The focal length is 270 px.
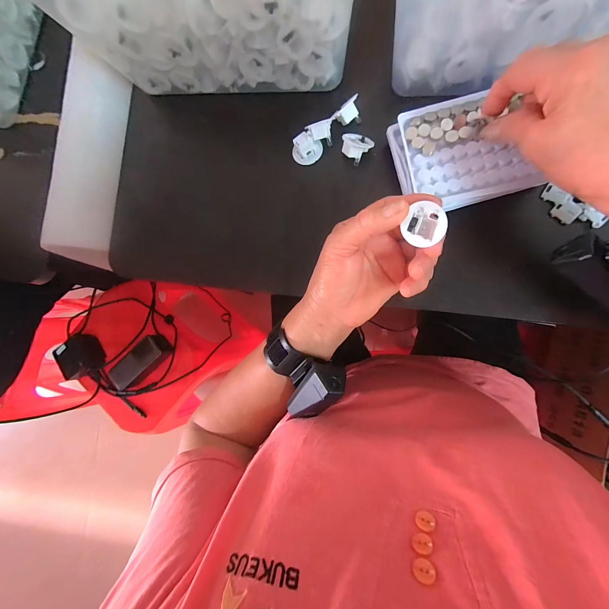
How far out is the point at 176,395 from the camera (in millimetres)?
604

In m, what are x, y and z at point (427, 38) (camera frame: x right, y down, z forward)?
(0.110, -0.239, 0.244)

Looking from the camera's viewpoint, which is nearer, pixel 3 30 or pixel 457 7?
pixel 457 7

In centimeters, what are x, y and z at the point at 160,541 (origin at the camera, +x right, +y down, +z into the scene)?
(-10.7, 17.6, 20.2)

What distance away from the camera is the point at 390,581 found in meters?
0.157

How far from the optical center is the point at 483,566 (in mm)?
157

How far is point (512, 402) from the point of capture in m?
0.394

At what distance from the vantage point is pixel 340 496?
0.198m

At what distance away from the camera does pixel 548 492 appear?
0.181 metres

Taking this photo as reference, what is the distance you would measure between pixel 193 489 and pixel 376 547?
15.4 centimetres

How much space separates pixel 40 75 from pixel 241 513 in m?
0.616

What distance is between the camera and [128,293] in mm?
652

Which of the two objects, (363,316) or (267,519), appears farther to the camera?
(363,316)

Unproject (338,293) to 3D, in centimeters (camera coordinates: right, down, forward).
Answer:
(2.9, -1.0, 23.3)

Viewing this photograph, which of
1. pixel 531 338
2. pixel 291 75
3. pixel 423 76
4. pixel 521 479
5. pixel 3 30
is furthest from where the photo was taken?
pixel 531 338

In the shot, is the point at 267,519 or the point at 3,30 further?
the point at 3,30

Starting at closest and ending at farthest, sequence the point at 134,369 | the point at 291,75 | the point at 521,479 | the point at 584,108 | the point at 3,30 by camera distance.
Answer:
the point at 584,108 < the point at 521,479 < the point at 291,75 < the point at 3,30 < the point at 134,369

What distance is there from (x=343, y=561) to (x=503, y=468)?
0.132 meters

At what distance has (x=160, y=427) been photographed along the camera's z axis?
2.003 ft

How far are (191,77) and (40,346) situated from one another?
737 mm

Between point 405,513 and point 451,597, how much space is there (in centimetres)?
4.4

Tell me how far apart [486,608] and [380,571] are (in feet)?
0.176

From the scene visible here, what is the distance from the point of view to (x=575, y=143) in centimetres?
17.0
